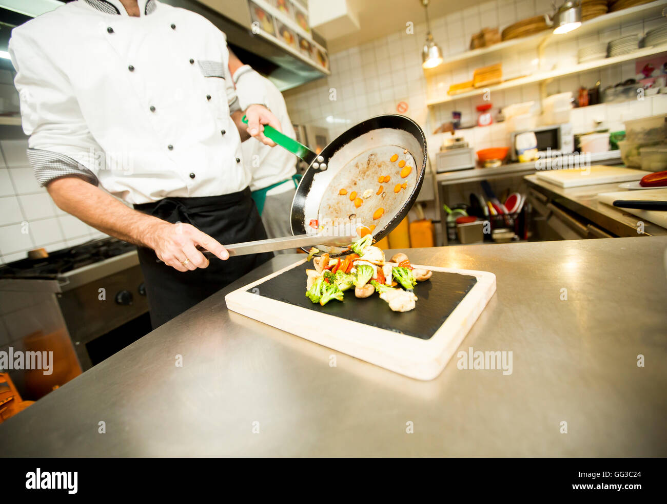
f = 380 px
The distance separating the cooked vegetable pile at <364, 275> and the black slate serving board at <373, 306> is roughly 51 mm.
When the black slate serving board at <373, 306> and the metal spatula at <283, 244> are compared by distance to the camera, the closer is the black slate serving board.
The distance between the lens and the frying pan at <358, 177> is 793 mm.
